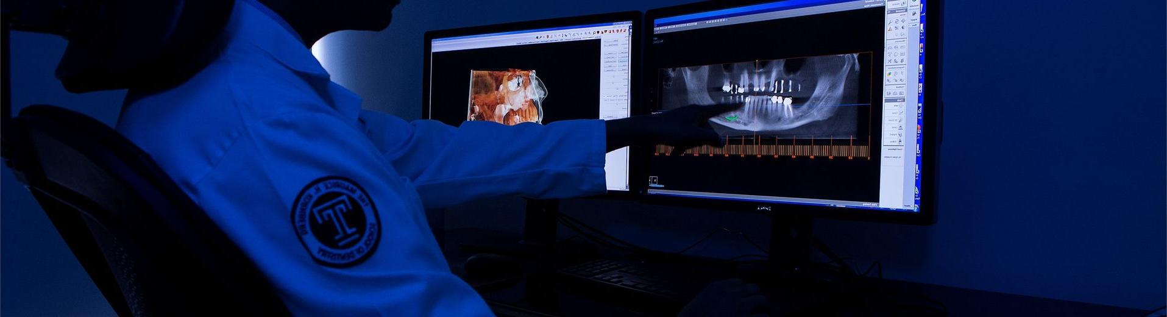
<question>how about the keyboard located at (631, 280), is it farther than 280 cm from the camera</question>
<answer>No</answer>
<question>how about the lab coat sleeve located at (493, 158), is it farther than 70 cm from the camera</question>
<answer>Yes</answer>
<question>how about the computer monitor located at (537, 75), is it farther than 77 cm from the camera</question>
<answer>Yes</answer>
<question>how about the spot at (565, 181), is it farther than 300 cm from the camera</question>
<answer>No</answer>
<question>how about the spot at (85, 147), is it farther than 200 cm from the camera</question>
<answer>No</answer>
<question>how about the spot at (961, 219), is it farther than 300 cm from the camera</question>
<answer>No</answer>
